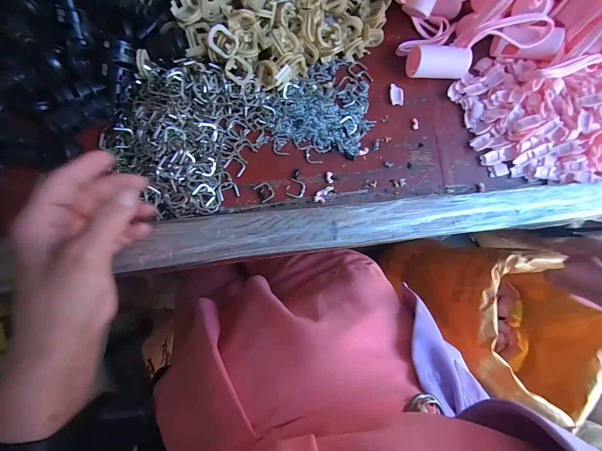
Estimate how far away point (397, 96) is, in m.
0.315
